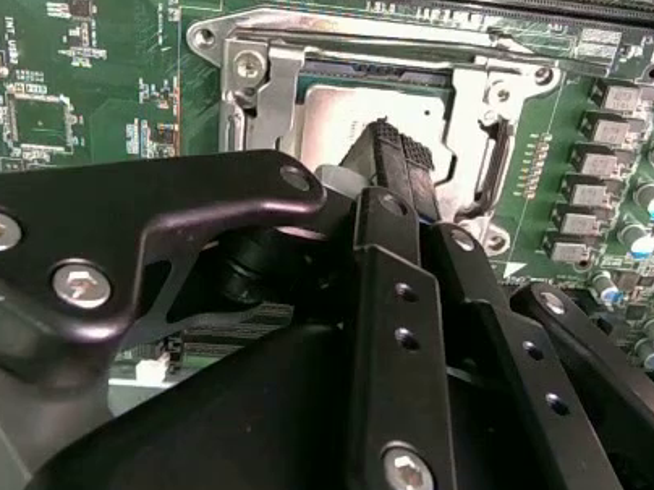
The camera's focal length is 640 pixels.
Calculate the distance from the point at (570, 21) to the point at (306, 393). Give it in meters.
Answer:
About 0.134 metres.
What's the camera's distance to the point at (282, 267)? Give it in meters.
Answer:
The depth is 0.113 metres.
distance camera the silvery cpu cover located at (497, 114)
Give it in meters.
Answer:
It's about 0.177 metres away.
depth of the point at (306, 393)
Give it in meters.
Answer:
Depth: 0.083 metres.
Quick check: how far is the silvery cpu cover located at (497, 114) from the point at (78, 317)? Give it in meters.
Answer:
approx 0.137 metres
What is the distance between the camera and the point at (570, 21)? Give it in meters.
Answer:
Close to 0.167 metres.
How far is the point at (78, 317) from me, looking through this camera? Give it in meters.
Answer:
Its depth is about 0.071 metres.
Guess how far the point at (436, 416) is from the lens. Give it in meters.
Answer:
I'd estimate 0.078 metres.
